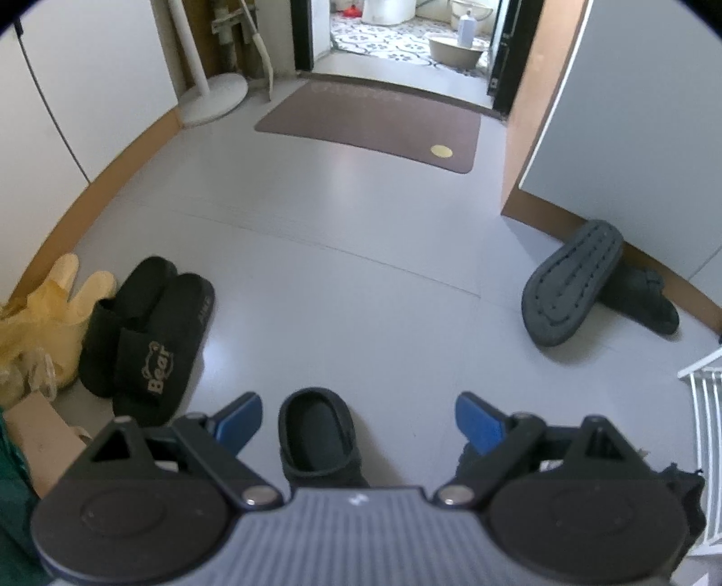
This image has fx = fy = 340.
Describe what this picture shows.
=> A gripper is held above a pale indoor floor scattered with slippers and other footwear, with white cabinets on both sides and a brown mat in front of a doorway to a room with patterned tiles.
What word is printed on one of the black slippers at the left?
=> The word "Bear" is printed on it.
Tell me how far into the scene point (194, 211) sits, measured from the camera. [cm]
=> 62.0
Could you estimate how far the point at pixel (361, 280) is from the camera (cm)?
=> 54.9
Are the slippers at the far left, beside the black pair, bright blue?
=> No, they are yellow.
